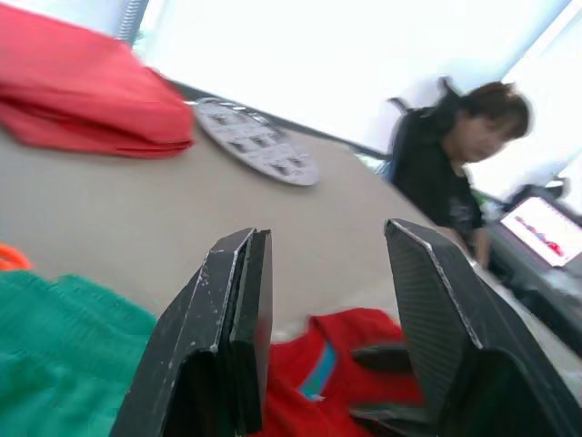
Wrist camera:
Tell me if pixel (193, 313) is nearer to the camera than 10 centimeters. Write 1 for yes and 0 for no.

1

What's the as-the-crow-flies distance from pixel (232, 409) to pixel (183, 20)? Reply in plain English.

About 69.4 centimeters apart.

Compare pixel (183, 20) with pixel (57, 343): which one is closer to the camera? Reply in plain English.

Pixel (57, 343) sits closer.

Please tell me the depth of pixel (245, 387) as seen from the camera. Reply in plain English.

About 6.1 centimeters from the camera.

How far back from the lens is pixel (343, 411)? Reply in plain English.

22.0 centimeters, roughly.

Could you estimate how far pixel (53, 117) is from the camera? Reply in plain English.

It's about 29.4 centimeters away.

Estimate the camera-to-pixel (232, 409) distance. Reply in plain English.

Somewhere near 6.2 centimeters.

